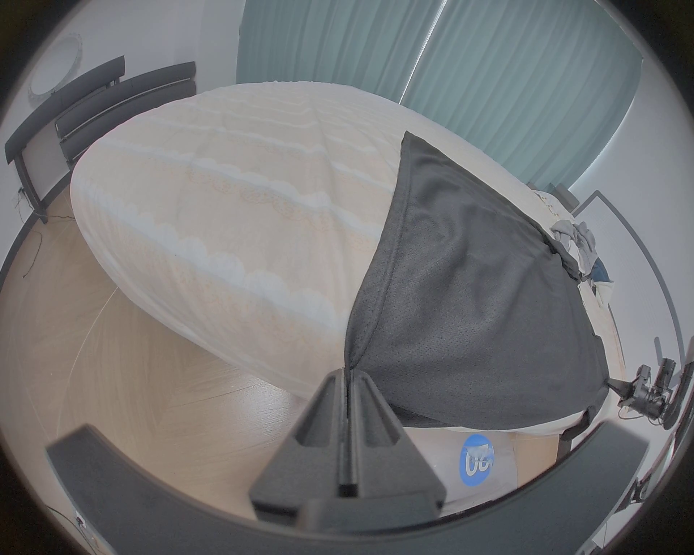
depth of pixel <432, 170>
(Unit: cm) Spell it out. Twenty-three centimetres
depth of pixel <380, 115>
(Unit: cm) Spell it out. Forty-one centimetres
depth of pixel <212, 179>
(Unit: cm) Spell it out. Twelve centimetres
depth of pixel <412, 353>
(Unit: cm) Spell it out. Ten centimetres
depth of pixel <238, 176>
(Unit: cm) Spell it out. Thirteen centimetres
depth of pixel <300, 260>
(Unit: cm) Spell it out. Eleven centimetres
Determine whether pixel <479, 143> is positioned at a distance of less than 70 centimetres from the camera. No
